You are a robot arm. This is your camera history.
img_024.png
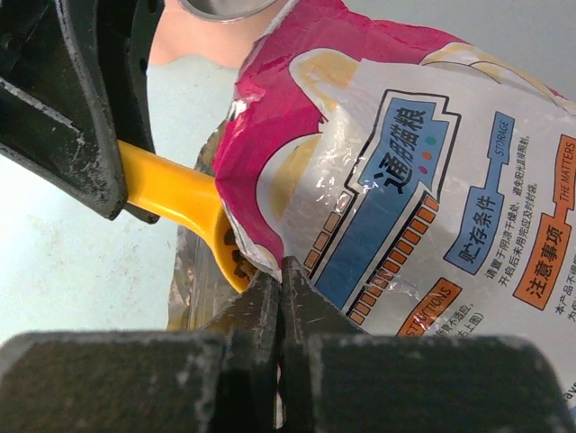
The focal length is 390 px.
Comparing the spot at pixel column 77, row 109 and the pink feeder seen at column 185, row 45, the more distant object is the pink feeder seen at column 185, row 45.
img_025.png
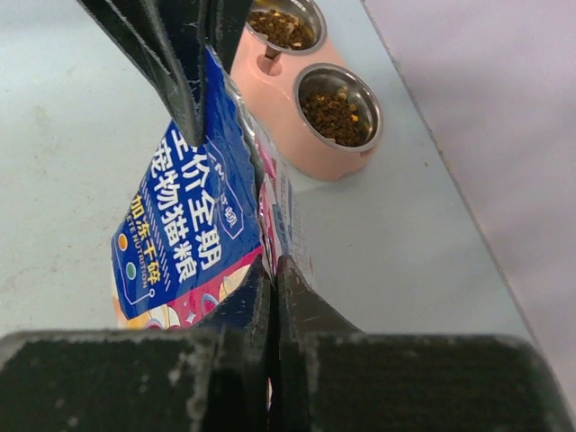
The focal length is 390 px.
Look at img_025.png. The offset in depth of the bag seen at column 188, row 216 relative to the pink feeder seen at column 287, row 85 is -28 cm.
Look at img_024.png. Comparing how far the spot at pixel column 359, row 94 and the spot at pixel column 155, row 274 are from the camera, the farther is the spot at pixel column 155, row 274.
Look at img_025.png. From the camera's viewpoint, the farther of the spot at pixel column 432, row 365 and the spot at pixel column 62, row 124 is the spot at pixel column 62, row 124.
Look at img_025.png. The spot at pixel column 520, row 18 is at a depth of 51 cm.
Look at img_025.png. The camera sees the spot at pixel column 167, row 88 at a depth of 16 cm.
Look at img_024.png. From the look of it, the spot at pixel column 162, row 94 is 42 cm from the camera.
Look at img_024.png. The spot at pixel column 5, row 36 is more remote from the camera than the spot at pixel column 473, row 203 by 3 cm.
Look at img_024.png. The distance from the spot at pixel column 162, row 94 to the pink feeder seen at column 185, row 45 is 6 cm.
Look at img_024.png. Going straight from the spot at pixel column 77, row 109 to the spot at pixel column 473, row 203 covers 15 cm.
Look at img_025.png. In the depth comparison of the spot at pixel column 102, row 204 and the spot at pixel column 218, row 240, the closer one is the spot at pixel column 218, row 240.
